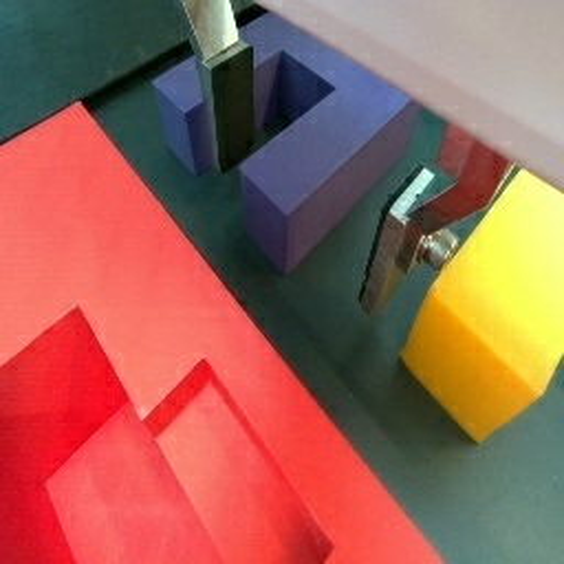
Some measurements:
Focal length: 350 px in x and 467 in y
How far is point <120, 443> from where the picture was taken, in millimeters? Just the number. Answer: 117
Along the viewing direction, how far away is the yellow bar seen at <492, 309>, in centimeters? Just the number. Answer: 10.6
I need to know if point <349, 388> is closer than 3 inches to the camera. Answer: no
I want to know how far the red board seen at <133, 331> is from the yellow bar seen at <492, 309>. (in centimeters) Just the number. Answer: 10.5
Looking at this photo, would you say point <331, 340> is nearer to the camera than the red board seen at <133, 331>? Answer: no
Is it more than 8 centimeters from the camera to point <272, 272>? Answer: yes
